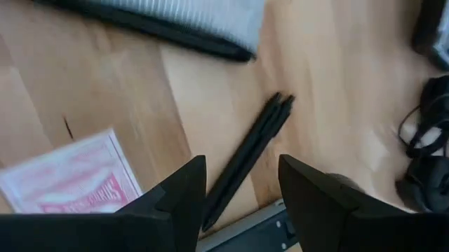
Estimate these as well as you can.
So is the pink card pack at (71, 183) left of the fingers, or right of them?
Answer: left
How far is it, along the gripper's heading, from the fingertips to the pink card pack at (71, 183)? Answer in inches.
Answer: roughly 0.9 inches
